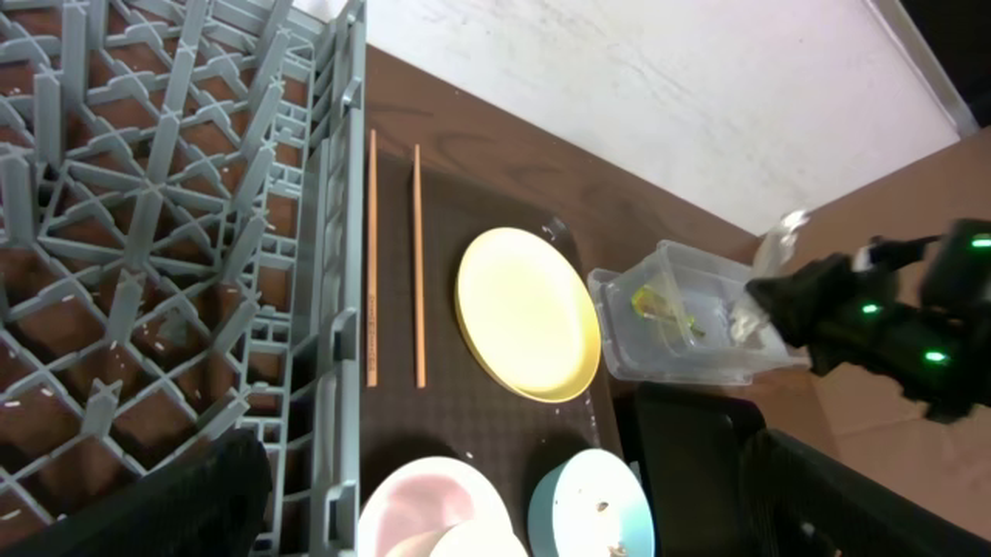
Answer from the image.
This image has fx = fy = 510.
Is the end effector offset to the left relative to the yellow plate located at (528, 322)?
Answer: yep
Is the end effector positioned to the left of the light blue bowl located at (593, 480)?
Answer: yep
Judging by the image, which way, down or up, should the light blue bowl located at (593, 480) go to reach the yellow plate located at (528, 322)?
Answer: up
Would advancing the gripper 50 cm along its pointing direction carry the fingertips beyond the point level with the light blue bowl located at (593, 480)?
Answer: yep
